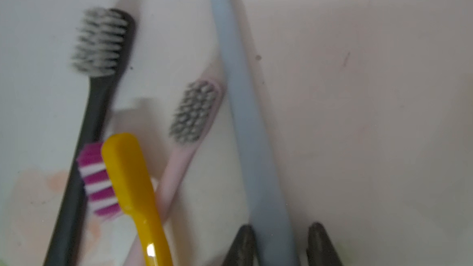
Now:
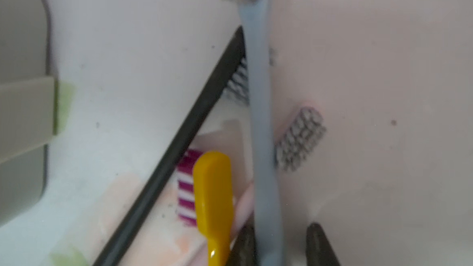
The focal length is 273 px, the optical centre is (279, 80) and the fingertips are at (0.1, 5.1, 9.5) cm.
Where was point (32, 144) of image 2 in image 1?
out of view
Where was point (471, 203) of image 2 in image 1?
[361, 120]
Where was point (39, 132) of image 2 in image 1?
out of view
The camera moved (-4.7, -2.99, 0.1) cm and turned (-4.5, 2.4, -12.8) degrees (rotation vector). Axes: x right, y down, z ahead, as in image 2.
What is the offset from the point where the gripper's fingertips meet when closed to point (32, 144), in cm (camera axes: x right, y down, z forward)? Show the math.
Same point in image 1: out of view, so can't triangulate
Depth by eye ≈ 8.7 cm
Right of the camera = (x - centre x) × depth / focal length = (32 - 279) × 8.7 / 273 = -7.9 cm
Down from the camera = (y - centre y) × depth / focal length = (144 - 80) × 8.7 / 273 = 2.0 cm
Offset = (right, down, depth) - fingertips = (-7.9, 2.0, 8.7) - (0.1, 5.1, 9.5) = (-8.0, -3.1, -0.8) cm
Between the fingers? no
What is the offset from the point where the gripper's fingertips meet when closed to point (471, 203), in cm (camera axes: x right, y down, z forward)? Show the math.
Same point in image 1: (361, 120)
Lens distortion: small
Without the rotation = (361, 120) rotated by (4.5, -2.4, 12.8) degrees = (340, 114)
Parallax in x = 340 - 471 = -131 px
Pixels from centre = 340 - 279 = 61 px
Depth = (focal length × move right - pixels from centre × move ahead) / parallax = (273 × (-4.7) - 61 × 0.1) / (-131) = (-1283.1 - 6.1) / (-131) = -1289.2 / (-131) = 9.8 cm
Right of the camera ≈ 6.9 cm
Down from the camera ≈ 4.1 cm
Offset = (right, down, depth) - fingertips = (6.9, 4.1, 9.8) - (0.1, 5.1, 9.5) = (6.8, -1.0, 0.3) cm
Between the fingers? no
